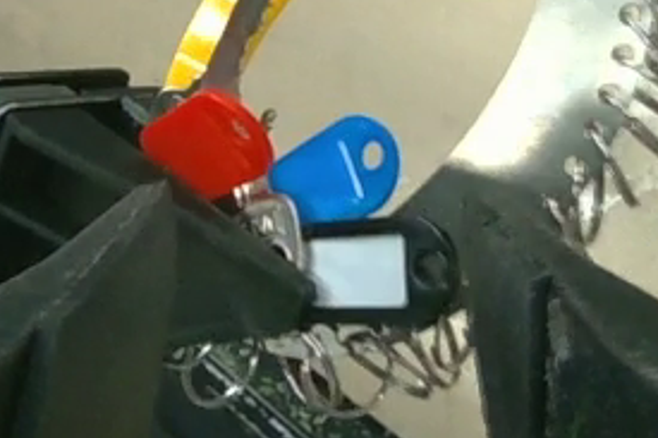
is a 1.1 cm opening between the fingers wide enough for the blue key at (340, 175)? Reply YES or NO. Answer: NO
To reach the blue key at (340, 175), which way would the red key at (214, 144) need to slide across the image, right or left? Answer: Right
